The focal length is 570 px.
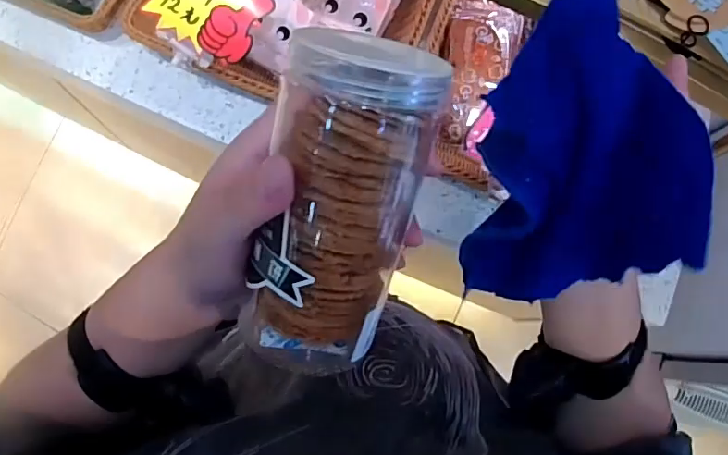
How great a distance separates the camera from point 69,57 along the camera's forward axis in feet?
2.546

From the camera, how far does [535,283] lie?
283 millimetres

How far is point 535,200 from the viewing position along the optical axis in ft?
0.842

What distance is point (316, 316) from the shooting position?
0.807ft

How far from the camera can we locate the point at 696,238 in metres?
0.223

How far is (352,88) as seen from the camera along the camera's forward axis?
0.203 metres

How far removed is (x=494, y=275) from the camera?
305 mm

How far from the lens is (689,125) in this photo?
0.234 metres

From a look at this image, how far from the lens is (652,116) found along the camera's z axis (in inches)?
9.47
